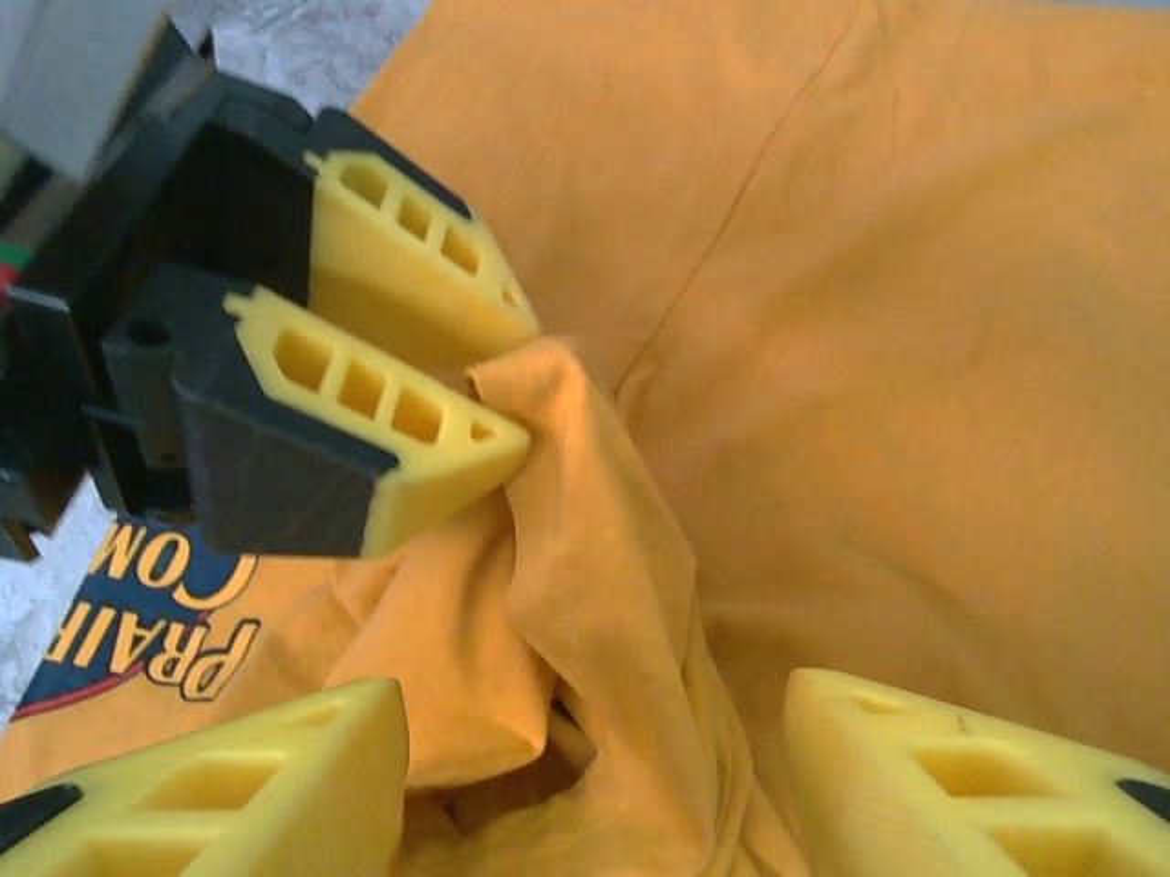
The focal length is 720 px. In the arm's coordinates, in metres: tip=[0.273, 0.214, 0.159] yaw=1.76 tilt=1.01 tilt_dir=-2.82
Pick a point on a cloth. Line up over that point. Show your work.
Cloth: pixel (838, 254)
Spot straight below the gripper: (679, 784)
Offset right in the image ≈ 0.076 m
Offset up in the image ≈ 0.197 m
Image right, in the arm's axes = (cos(yaw), sin(yaw)) = (cos(1.76), sin(1.76)) = (-0.188, 0.982)
Image up, in the arm's axes = (-sin(yaw), cos(yaw)) = (-0.982, -0.188)
Move = offset right × image right + offset up × image up = 0.076 × (-0.188, 0.982) + 0.197 × (-0.982, -0.188) = (-0.208, 0.038) m
Goal = tip + move = (0.273, 0.214) + (-0.208, 0.038) = (0.065, 0.252) m
Distance to move = √((-0.208)² + 0.038²) = 0.211 m
Already lined up (within 0.02 m)? 0.211 ≥ 0.02, so no
